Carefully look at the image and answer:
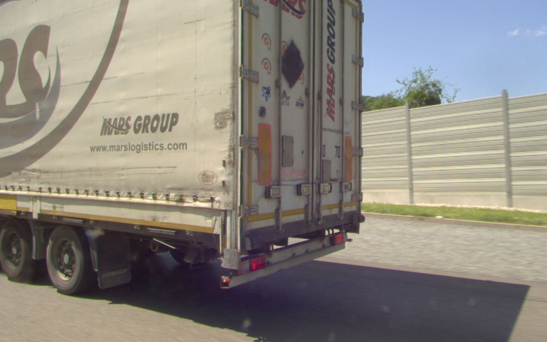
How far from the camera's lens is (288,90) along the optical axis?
3.71 meters

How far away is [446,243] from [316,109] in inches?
240

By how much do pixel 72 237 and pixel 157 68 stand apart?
2.52m

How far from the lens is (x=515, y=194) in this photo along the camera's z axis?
589 inches

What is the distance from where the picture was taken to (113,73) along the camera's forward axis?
4.96 metres

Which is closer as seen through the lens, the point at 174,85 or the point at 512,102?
the point at 174,85

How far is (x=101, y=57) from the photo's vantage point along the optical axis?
5.09 meters

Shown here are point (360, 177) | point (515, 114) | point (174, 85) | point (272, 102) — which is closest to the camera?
point (272, 102)

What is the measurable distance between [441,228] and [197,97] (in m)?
9.28

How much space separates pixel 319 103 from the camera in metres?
4.26

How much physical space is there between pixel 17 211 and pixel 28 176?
22.2 inches

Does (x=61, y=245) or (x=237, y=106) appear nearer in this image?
(x=237, y=106)

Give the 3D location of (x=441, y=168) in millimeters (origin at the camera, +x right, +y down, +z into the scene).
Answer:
(6846, -97, 16996)

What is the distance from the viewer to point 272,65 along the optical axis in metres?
3.69

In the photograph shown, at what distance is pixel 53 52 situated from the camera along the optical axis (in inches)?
224

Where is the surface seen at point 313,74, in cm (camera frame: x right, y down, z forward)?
(39, -88, 410)

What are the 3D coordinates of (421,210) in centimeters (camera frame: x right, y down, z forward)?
(505, 128, 1433)

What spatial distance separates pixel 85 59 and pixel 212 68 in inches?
80.7

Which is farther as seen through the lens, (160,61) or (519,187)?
(519,187)

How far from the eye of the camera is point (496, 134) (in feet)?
50.5

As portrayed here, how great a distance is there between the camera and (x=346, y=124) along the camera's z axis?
4741 mm

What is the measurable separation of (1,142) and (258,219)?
15.5 ft

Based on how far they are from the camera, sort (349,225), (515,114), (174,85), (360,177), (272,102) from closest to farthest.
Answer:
(272,102) < (174,85) < (349,225) < (360,177) < (515,114)
